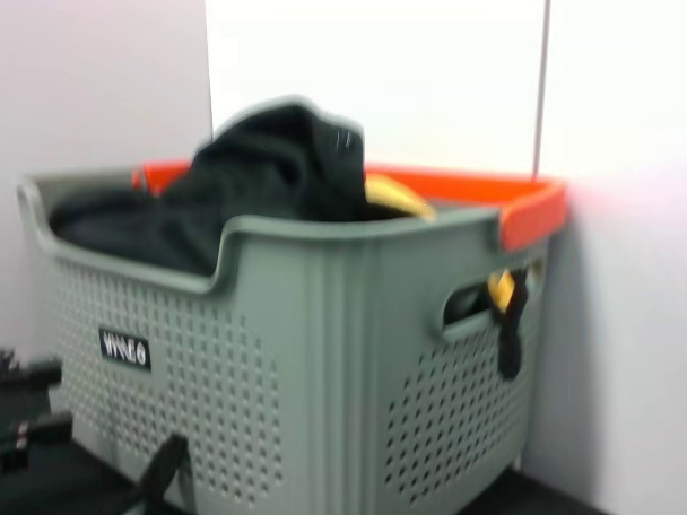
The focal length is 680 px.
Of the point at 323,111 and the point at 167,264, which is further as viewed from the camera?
the point at 323,111

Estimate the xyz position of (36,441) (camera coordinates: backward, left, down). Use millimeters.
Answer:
(-411, 181, 108)

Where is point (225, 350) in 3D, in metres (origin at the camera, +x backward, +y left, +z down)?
(-0.371, 0.064, 0.050)

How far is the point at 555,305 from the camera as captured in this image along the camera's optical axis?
19.73 inches

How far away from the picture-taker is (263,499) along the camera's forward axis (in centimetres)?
38.2

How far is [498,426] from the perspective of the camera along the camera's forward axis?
45.7cm

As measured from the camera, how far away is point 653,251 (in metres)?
0.449

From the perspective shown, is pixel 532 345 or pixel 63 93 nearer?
pixel 532 345

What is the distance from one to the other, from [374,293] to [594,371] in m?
0.236

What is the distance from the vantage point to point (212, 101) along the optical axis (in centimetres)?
71.7

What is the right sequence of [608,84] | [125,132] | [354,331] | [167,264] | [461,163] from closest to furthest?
[354,331]
[167,264]
[608,84]
[461,163]
[125,132]

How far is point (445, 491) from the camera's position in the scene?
415mm

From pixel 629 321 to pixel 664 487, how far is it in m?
0.116

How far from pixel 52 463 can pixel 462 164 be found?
0.379 metres

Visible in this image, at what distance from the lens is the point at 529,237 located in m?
0.409

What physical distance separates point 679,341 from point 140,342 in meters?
0.341

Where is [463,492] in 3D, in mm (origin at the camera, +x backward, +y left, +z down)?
(-432, -76, 148)

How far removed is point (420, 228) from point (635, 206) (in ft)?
0.648

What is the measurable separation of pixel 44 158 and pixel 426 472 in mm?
436

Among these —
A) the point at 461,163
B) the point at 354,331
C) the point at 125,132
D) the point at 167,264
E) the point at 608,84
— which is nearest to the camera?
the point at 354,331

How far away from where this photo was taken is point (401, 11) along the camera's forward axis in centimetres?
55.7

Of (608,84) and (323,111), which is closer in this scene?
(608,84)

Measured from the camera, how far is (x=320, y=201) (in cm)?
43.8
